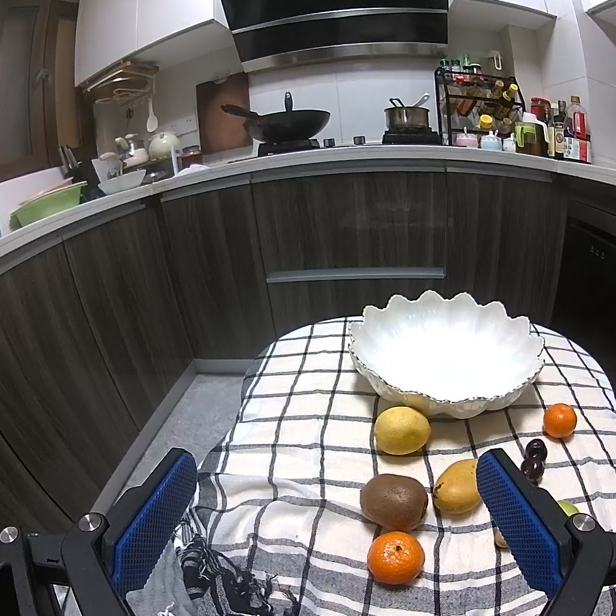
Is the wok to the left or right of the spice rack near x=465, y=96 in the image?
Answer: left
relative to the wok, is the white scalloped bowl near x=430, y=353 down or up in the photo
Answer: down
With the spice rack near x=465, y=96 as the destination, does the white scalloped bowl near x=430, y=353 travel closer to the camera or farther from the camera?
Answer: farther
Which horizontal direction in the frame leads the lemon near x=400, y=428 to the wok?
Answer: left
In this photo, would you say the wok is down or up from the kiwi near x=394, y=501?
Answer: up
The white scalloped bowl near x=430, y=353 is the target. Which way does the wok have to move in the image to reach it, right or left?
Answer: right
Quick one: is the wok farther from the lens than the white scalloped bowl near x=430, y=353, or closer?
Answer: farther
